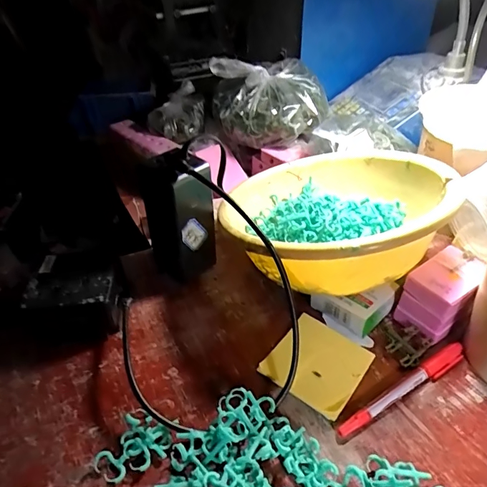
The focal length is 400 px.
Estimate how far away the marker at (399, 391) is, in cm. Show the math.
Opposite edges: (337, 437), (463, 347)
Physical size across the view ≈ 12.6 cm
Apparent size = √((463 - 337)² + (437 - 347)²) = 155 px
Depth = focal length · physical size / apparent size = 400 · 12.6 / 155 = 32.5 cm
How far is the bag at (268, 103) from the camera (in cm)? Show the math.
Opposite edges: (212, 104), (328, 104)
Physical size across the view ≈ 16.0 cm
Apparent size = 328 - 212 = 116 px
Depth = focal length · physical size / apparent size = 400 · 16.0 / 116 = 55.2 cm
